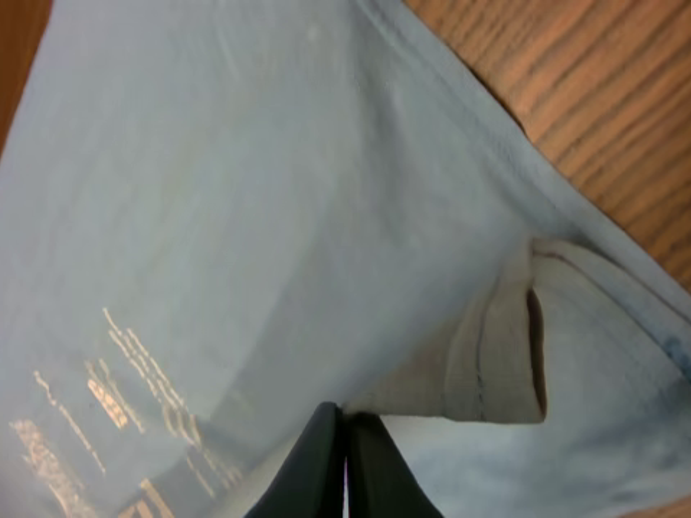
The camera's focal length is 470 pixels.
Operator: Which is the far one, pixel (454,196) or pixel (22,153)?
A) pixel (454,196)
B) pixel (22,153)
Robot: B)
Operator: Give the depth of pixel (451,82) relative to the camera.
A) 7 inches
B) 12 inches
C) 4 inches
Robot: A)
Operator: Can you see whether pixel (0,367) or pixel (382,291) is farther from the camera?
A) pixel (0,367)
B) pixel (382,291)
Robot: A)
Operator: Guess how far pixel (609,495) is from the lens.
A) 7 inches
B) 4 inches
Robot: A)
